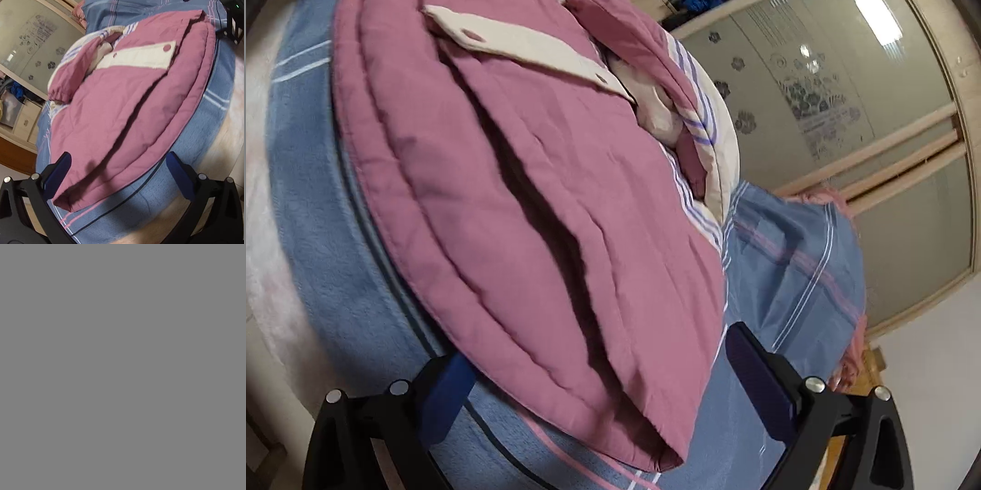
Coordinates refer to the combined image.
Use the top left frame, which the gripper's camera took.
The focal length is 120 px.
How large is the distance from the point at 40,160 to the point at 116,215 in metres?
0.336

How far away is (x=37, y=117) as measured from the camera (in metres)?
0.981

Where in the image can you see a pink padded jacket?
(118, 105)

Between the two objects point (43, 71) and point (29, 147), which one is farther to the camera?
point (29, 147)

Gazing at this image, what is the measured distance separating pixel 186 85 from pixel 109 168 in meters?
0.127

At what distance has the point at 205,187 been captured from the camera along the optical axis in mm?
53

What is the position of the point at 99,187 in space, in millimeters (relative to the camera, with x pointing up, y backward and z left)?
(-81, -126, 27)

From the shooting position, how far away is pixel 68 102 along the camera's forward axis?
328 millimetres

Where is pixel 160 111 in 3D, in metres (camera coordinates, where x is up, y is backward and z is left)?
(0.011, -0.111, -0.039)

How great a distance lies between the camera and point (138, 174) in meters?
0.117

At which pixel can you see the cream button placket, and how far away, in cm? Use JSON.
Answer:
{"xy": [137, 56], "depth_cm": 17.2}

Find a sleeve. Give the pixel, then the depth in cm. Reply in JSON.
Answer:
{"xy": [69, 75], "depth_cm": 29.7}

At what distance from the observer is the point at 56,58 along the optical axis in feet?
2.784

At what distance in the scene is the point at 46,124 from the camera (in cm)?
42.8

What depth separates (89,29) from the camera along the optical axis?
27.03 inches

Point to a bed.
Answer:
(217,105)

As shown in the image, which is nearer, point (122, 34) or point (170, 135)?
point (170, 135)

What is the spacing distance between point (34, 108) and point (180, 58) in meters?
1.270

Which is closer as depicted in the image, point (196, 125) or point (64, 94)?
point (196, 125)

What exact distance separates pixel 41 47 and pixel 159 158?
1.227 meters

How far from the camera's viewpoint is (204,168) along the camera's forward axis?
91 mm
